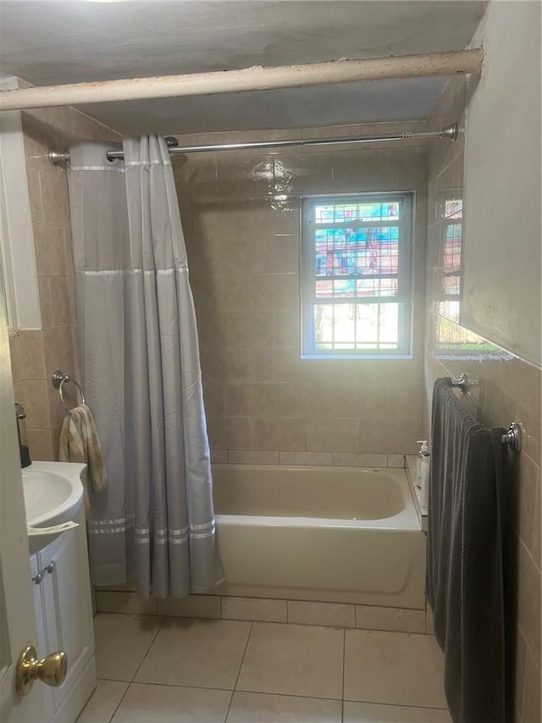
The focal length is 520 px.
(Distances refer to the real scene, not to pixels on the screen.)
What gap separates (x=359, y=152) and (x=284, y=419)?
1.51m

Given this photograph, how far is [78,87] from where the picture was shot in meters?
1.72

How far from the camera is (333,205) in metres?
2.87

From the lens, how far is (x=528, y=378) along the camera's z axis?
1.18 m

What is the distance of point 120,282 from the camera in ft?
7.43

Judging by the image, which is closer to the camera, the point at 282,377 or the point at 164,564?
the point at 164,564

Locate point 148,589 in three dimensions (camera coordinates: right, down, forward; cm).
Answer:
(-55, 103, 235)

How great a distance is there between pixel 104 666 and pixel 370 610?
3.84ft

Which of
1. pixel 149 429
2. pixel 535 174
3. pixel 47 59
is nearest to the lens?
pixel 535 174

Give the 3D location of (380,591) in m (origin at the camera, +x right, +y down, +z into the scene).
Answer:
(0.49, 1.02, 2.30)

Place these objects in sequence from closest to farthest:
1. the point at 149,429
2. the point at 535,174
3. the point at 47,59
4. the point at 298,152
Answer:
the point at 535,174 < the point at 47,59 < the point at 149,429 < the point at 298,152

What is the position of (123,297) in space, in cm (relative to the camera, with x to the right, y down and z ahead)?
(-65, -28, 228)

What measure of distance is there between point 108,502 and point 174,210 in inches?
51.2

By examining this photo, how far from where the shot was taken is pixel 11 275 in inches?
81.9

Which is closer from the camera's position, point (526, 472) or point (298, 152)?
point (526, 472)

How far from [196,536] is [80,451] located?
62cm

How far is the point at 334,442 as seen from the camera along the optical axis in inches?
118

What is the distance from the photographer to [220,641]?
231 cm

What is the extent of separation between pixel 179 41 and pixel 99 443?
1.56m

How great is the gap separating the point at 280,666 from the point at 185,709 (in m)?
0.41

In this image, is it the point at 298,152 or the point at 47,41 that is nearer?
the point at 47,41

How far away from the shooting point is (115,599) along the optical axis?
252 centimetres

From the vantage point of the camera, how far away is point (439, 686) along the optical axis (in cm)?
202
